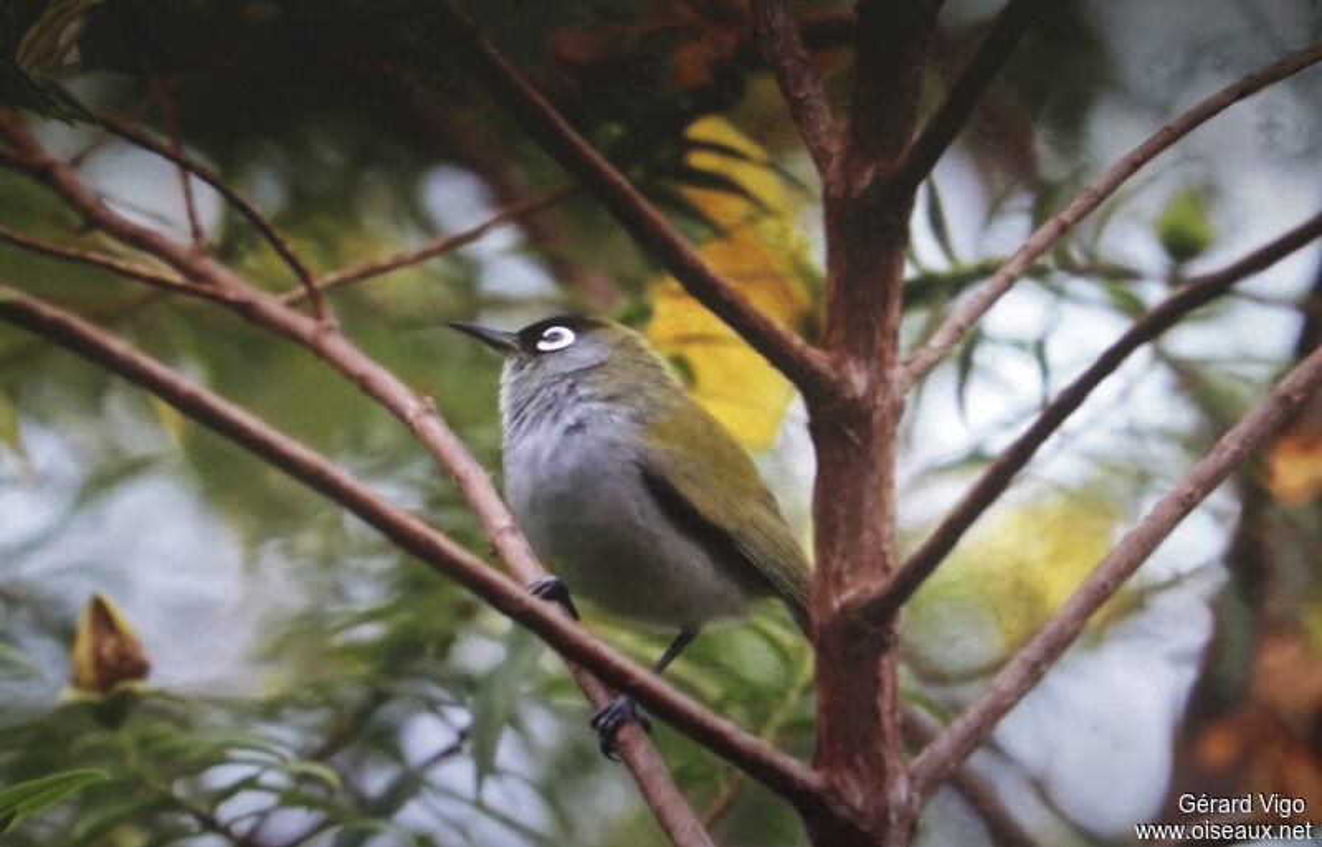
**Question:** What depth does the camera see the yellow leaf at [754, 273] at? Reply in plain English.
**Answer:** From where the picture was taken, the yellow leaf at [754, 273] is about 46.1 centimeters away.

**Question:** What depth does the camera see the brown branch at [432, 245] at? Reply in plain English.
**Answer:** From where the picture was taken, the brown branch at [432, 245] is about 47.5 centimeters away.

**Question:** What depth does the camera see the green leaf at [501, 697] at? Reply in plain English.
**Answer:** From where the picture was taken, the green leaf at [501, 697] is about 45.1 centimeters away.

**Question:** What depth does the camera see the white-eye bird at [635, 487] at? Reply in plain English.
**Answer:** From where the picture was taken, the white-eye bird at [635, 487] is about 44.5 centimeters away.

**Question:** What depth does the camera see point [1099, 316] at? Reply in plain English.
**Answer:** From where the picture was taken, point [1099, 316] is about 45.1 centimeters away.

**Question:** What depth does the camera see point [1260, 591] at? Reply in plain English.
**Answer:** From where the picture was taken, point [1260, 591] is about 44.4 centimeters away.

